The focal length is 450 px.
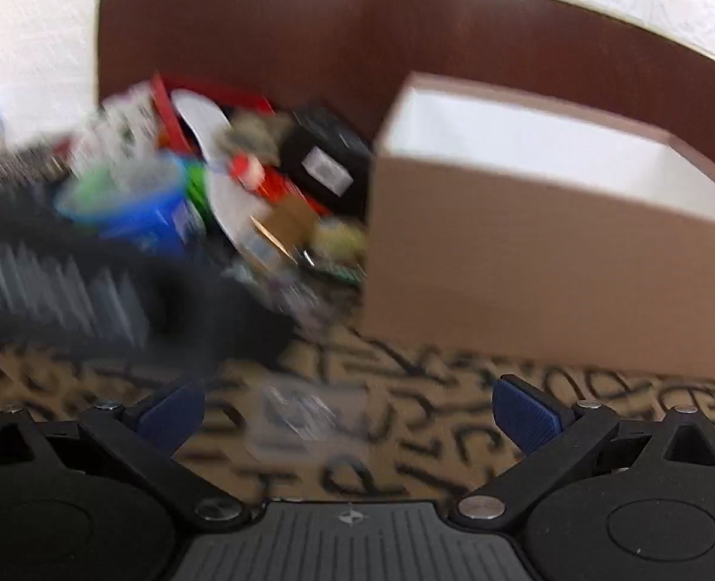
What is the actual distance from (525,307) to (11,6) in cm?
77.9

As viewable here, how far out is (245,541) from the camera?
52 mm

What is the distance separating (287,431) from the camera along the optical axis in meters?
0.206

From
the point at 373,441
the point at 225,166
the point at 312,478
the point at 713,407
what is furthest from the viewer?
the point at 225,166

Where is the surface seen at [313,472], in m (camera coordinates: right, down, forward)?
(-0.019, 0.081, 0.188)

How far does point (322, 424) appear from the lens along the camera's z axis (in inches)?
8.33

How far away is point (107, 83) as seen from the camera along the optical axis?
1.539ft

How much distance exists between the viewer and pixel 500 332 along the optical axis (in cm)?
25.2

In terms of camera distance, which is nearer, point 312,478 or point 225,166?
point 312,478

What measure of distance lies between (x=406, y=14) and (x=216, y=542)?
46.5 cm

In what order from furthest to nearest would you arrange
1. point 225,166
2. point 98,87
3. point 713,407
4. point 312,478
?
point 98,87, point 225,166, point 713,407, point 312,478

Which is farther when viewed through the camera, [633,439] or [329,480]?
[329,480]

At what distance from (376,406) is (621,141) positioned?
391 mm

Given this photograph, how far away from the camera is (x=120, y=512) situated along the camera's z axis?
0.052m

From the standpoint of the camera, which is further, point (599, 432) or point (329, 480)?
point (329, 480)

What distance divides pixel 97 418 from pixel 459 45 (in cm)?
44.8

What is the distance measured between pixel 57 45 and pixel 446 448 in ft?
2.212

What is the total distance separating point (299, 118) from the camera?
1.166 ft

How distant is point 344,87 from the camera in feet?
1.442

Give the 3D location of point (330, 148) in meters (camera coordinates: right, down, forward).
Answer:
(-0.023, -0.121, 0.368)

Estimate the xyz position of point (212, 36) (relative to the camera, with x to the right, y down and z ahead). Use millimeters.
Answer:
(-163, -285, 427)

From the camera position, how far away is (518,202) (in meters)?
0.203

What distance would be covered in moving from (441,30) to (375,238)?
0.965 ft
